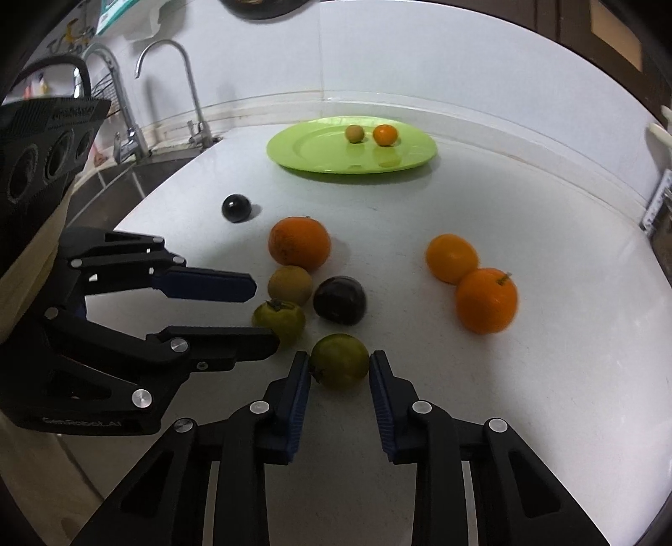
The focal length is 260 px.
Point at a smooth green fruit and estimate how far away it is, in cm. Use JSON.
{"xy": [339, 359], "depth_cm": 11.2}
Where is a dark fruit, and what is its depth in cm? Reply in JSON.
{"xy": [339, 300], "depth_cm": 13.7}
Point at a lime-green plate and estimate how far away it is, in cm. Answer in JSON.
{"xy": [313, 146], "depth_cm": 30.9}
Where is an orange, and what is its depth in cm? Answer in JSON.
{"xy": [486, 296], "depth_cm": 12.5}
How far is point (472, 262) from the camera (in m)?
0.149
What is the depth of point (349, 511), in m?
0.089
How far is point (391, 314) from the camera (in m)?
0.156
